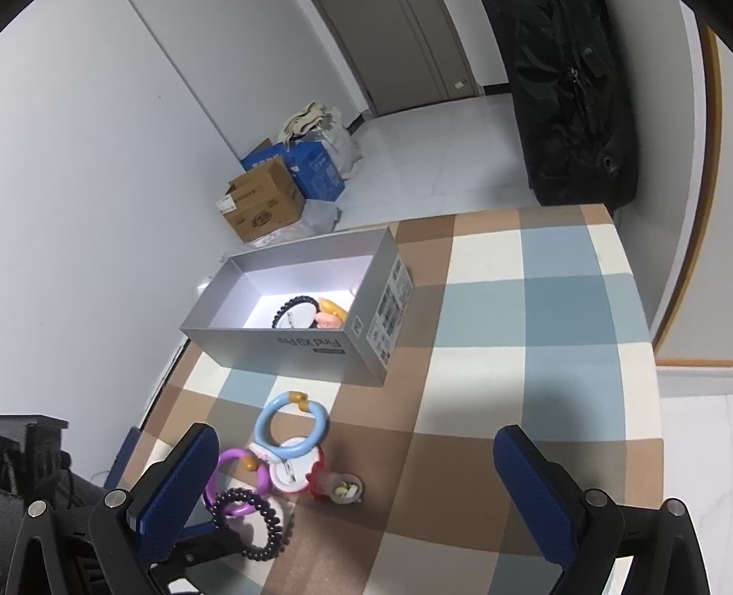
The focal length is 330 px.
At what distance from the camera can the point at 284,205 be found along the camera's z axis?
1.13 m

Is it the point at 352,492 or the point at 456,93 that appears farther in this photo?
the point at 456,93

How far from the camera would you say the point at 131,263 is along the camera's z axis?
0.88 m

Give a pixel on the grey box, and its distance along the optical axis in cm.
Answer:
[295, 302], 31.0 cm

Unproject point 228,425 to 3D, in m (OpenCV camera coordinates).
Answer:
(-0.115, 0.105, 0.243)

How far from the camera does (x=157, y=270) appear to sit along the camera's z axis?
0.97 m

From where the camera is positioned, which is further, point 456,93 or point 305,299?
point 456,93

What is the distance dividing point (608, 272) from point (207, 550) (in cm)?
32.5

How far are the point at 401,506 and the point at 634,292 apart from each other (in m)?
0.21

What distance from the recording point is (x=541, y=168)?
15.93 inches

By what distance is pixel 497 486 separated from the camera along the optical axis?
13.9 cm

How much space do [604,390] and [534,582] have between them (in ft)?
0.36

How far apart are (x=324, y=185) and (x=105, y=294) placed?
978 mm

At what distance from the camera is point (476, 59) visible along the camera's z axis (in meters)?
1.74

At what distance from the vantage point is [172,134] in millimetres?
983

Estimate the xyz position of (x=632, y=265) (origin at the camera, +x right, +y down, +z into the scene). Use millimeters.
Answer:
(427, -64, 401)

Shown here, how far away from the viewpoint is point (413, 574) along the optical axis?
0.396 feet

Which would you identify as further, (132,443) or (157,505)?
(132,443)
